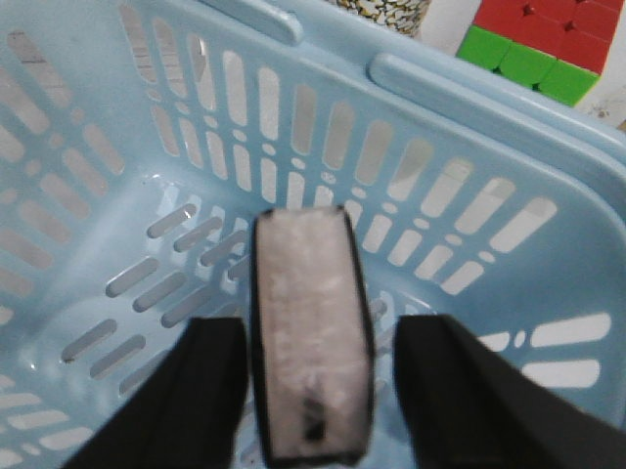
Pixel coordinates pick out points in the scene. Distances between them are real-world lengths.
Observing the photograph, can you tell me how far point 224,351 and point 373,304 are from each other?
0.801 ft

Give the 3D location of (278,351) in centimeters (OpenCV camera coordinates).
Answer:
(-0.7, 2.8, 10.4)

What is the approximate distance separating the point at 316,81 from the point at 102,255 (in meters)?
0.209

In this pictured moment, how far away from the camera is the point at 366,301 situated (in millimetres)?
111

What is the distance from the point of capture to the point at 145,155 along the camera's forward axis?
0.339 meters

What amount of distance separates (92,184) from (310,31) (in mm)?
189

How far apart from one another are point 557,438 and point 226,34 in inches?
7.74

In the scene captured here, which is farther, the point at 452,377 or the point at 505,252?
the point at 505,252

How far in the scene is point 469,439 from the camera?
0.077 m

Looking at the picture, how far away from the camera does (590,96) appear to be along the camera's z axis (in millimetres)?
397

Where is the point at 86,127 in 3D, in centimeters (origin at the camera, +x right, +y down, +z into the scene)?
(-13.0, -5.6, 28.2)

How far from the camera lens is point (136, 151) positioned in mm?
329

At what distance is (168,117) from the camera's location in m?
0.297

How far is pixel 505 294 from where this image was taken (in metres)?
0.266

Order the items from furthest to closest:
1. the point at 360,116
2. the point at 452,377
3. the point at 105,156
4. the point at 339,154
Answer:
the point at 105,156
the point at 339,154
the point at 360,116
the point at 452,377

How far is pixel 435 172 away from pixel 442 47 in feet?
0.820

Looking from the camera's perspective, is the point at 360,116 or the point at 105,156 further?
the point at 105,156

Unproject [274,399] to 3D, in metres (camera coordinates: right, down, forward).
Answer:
(-0.007, 0.037, 0.100)

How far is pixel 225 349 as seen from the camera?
101 millimetres

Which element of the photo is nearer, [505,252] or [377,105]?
[377,105]

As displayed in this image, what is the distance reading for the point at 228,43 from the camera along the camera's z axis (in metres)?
0.216

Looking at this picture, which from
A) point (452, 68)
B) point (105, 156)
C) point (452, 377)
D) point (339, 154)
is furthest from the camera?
point (105, 156)

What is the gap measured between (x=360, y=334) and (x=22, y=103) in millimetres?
217
